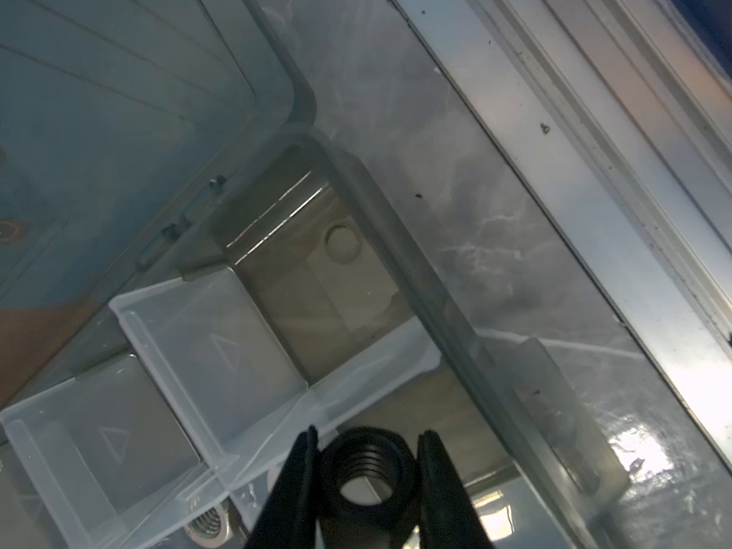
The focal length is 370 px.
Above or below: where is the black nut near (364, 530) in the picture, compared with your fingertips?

below

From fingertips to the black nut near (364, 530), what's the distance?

21mm

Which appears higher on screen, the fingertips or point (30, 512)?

the fingertips

